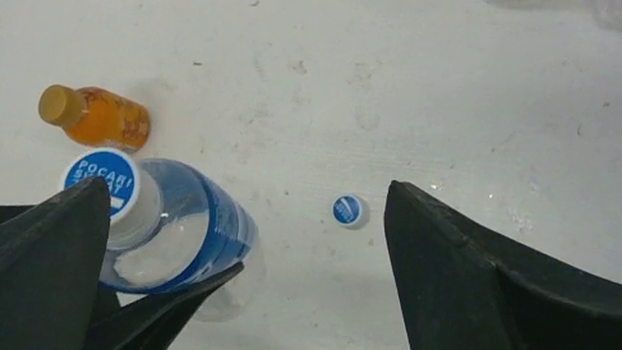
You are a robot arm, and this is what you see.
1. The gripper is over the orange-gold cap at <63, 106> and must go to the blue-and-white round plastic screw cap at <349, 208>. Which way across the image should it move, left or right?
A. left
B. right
B. right
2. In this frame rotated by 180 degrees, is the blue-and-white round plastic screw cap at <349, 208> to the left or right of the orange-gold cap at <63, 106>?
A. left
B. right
A. left
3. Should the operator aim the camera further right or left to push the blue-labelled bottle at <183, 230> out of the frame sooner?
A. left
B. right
B. right
